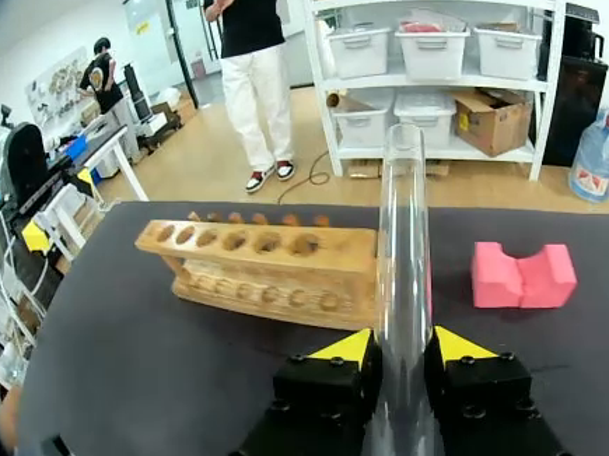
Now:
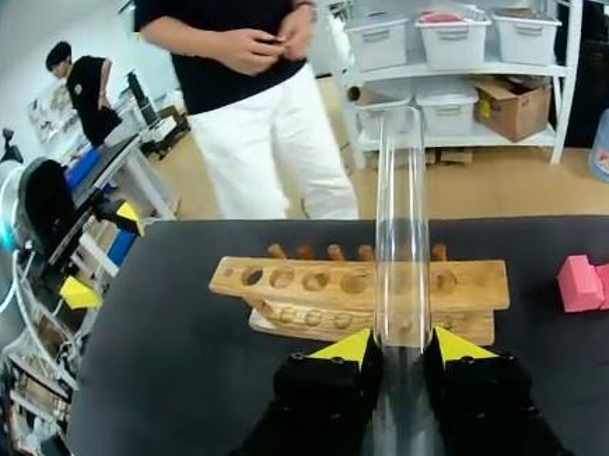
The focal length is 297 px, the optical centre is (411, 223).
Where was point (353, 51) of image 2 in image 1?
[335, 58]
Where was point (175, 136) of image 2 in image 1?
[165, 133]
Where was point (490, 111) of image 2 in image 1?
[469, 124]
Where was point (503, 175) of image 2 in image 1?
[478, 189]
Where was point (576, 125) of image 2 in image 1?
[555, 142]
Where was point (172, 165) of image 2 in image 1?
[159, 160]
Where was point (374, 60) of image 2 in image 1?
[355, 68]
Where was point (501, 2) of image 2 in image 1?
[486, 16]
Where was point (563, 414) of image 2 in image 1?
hidden
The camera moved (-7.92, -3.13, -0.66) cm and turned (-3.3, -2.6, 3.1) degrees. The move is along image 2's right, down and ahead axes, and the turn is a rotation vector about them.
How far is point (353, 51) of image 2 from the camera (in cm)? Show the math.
Same point in image 1: (335, 58)
Lens distortion: too large to triangulate
Estimated depth ≈ 116.4 cm
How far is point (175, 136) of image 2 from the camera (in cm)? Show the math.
Same point in image 1: (165, 133)
Lens distortion: too large to triangulate
Estimated depth ≈ 264.3 cm
